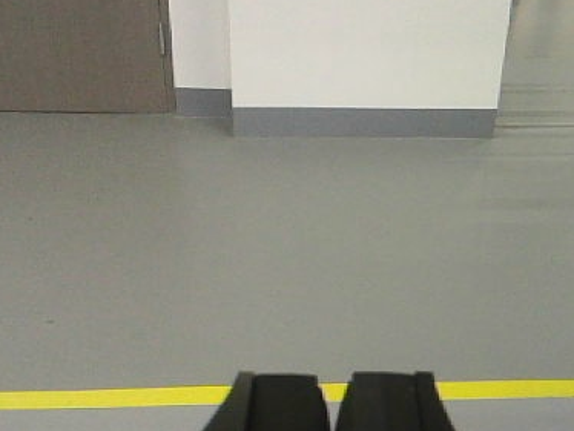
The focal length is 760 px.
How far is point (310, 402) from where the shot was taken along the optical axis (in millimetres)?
109

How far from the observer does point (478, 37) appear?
2.63 m

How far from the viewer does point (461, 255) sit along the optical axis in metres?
1.99

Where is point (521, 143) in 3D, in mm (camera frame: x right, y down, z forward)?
(845, -261, 2705)

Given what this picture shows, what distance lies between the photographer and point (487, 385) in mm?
1507

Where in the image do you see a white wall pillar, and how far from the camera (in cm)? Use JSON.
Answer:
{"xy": [364, 5], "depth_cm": 259.7}

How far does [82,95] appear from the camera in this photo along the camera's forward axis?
3031mm

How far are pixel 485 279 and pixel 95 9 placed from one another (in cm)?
181.5

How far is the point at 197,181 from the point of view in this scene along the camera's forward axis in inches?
96.48

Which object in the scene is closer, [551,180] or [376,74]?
[551,180]

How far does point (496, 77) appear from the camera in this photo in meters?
2.69

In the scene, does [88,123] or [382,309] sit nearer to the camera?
[382,309]

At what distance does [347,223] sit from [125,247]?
61.8 cm

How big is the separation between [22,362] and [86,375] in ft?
0.50

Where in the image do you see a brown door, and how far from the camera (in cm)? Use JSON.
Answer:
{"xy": [26, 2], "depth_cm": 287.8}

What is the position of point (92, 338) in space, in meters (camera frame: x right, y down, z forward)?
(-0.425, 0.270, 1.694)

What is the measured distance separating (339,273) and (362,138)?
0.97 metres

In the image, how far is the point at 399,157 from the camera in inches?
102.91

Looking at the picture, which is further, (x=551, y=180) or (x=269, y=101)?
(x=269, y=101)
